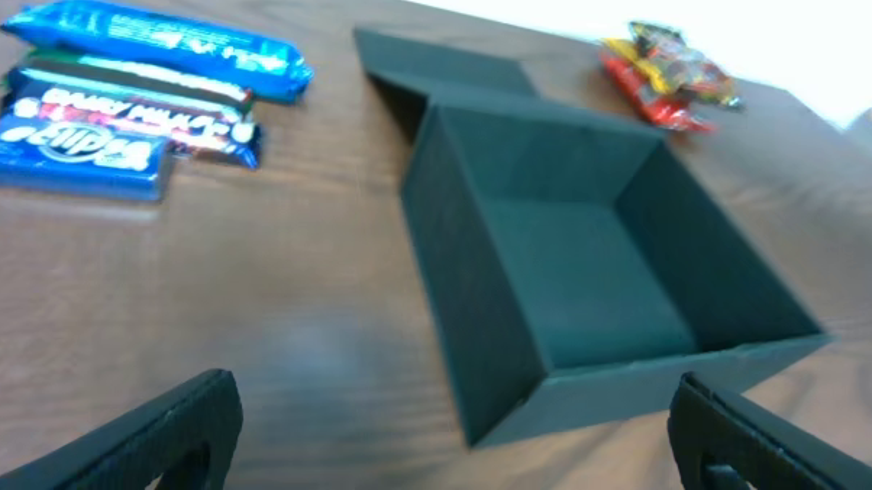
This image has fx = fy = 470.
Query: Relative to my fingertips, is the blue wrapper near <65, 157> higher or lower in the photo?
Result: Higher.
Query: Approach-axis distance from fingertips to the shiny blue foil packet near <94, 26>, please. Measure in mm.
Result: 252
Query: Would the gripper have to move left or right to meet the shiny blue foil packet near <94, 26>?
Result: left
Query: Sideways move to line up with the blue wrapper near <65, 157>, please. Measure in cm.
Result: 19.9 to the left
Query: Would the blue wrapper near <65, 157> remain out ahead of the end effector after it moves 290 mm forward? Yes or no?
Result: No.
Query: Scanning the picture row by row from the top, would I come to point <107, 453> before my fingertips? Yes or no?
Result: No.
